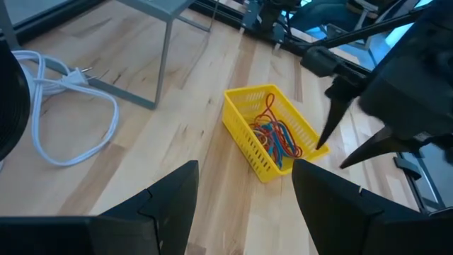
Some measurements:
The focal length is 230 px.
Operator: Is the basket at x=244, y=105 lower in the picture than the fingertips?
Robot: No
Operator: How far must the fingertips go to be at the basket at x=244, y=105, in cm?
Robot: About 28.9 centimetres
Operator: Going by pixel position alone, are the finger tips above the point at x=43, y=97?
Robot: No
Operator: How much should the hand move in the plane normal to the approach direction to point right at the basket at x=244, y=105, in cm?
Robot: Right 1.7 centimetres, then down 4.0 centimetres
